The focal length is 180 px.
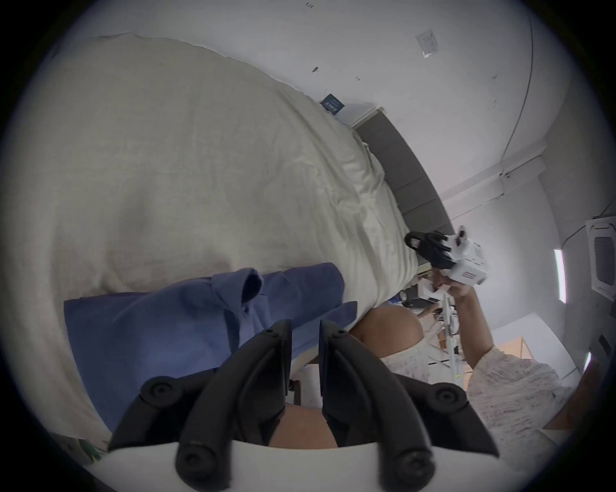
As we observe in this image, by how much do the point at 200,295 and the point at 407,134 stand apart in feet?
7.051

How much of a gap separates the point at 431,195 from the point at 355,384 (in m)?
1.154

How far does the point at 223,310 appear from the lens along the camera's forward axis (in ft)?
0.553

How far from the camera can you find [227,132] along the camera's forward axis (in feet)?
0.998

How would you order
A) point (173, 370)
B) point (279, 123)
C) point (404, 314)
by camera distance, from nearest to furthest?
point (173, 370)
point (404, 314)
point (279, 123)

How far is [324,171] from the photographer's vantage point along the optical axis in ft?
1.779

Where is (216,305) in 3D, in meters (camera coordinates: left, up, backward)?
(0.094, -0.060, -0.165)

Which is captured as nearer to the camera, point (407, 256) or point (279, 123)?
point (279, 123)

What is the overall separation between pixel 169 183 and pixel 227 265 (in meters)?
0.146

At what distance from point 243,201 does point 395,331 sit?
435 millimetres

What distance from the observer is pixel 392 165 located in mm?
1032

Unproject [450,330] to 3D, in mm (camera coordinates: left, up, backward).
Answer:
(-851, -500, -791)

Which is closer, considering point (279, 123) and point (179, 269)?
point (179, 269)

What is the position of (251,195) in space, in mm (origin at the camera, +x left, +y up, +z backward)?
(99, 90, -300)

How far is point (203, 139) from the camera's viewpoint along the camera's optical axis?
10.04 inches

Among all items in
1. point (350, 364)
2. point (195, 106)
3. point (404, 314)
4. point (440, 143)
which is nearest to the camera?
point (350, 364)

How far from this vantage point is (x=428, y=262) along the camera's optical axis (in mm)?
924

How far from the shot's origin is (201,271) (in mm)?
201

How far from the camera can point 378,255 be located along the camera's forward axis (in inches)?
24.10

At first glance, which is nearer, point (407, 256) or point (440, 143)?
point (407, 256)

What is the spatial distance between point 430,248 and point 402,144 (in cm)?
102.1

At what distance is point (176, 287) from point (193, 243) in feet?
0.234

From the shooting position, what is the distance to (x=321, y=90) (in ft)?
2.954
